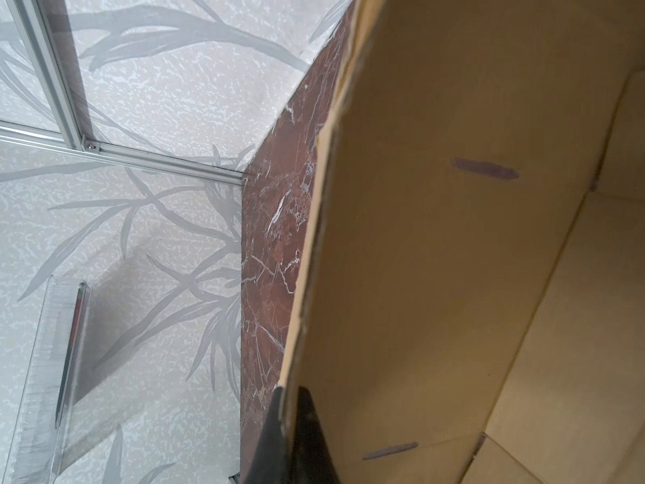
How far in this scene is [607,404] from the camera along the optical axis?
0.164m

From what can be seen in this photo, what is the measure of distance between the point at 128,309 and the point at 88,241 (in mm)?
174

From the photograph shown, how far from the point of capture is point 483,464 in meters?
0.204

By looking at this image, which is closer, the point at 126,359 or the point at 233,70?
the point at 233,70

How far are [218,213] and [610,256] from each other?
0.746m

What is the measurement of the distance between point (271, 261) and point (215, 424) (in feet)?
1.418

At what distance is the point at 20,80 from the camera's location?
1.400 ft

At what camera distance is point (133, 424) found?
0.544 m

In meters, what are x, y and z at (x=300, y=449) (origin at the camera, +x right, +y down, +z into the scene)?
(-0.006, 0.048, 0.067)

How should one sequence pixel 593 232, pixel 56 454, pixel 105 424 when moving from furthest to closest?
pixel 105 424
pixel 56 454
pixel 593 232

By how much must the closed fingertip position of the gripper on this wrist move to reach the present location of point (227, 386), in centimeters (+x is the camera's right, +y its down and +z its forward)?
(-23.4, 29.4, 57.6)

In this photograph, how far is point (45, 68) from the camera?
0.385 m

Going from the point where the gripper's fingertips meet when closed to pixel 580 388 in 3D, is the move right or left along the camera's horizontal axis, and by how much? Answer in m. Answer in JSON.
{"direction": "right", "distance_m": 0.158}

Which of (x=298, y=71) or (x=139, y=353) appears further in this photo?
(x=139, y=353)

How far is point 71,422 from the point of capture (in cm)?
48.7

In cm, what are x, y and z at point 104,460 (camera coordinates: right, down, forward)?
(-45.1, 42.2, 50.4)

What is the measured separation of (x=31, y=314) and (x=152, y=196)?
0.343 metres

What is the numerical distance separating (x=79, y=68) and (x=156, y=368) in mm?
584

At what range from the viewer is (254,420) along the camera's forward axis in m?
0.519

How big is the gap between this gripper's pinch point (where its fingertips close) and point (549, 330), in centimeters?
17.9

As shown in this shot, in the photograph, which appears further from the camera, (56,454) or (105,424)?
(105,424)

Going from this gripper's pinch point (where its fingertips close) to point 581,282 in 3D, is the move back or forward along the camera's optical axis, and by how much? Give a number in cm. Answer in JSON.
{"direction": "forward", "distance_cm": 8.7}

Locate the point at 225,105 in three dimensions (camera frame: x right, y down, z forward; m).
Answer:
(-0.205, -0.267, 0.550)

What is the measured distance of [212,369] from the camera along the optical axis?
659 mm

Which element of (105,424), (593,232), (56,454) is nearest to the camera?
(593,232)

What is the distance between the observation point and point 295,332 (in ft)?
0.276

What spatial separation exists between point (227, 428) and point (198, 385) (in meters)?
0.126
